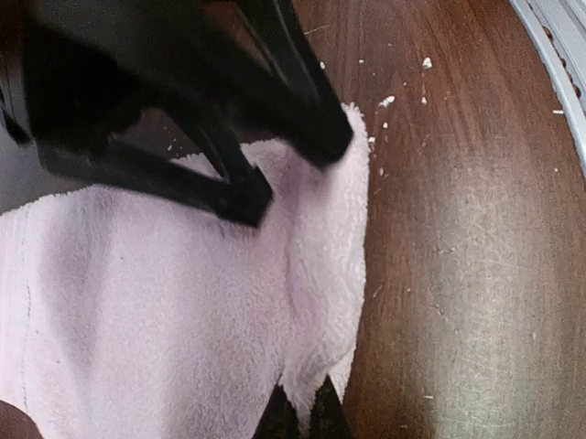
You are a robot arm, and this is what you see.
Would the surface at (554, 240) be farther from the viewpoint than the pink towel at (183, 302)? no
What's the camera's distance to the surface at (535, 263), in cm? Looks like 9.2 cm.
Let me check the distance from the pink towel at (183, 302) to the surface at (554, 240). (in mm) I'd say 156 mm.
